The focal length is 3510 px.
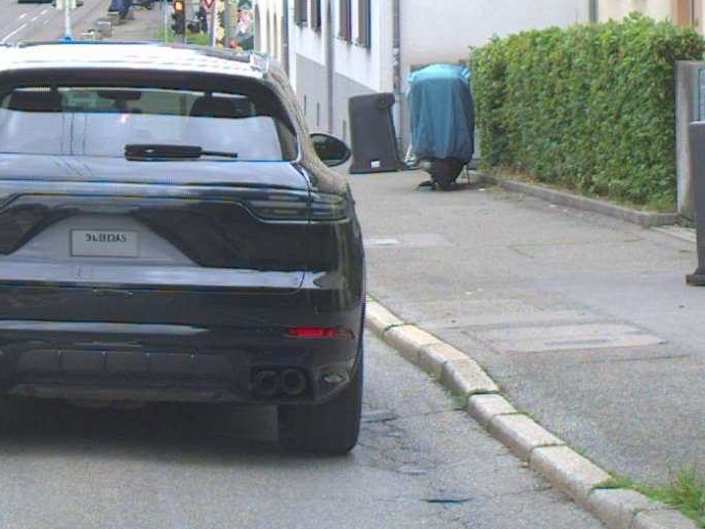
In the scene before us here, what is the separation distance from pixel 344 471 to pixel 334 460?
0.21m

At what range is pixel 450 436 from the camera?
1498cm

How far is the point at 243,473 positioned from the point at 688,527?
9.03ft

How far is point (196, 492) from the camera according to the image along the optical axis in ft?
42.4

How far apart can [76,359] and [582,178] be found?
2147 cm

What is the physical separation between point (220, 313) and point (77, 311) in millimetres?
542

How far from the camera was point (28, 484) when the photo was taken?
12.7 meters

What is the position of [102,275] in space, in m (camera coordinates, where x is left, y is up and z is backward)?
(0.94, -0.04, -13.22)

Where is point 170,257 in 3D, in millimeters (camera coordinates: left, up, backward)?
(679, 25, -13103)

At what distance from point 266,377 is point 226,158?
84cm

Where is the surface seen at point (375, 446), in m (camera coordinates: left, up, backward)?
(-0.09, -0.72, -14.06)

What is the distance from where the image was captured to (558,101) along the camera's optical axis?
3694 cm

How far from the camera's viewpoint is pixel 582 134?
35.1m

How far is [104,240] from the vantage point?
13250 mm

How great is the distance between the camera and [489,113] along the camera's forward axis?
38.2m

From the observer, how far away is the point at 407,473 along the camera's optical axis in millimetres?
13791

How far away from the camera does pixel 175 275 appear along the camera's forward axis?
1327cm
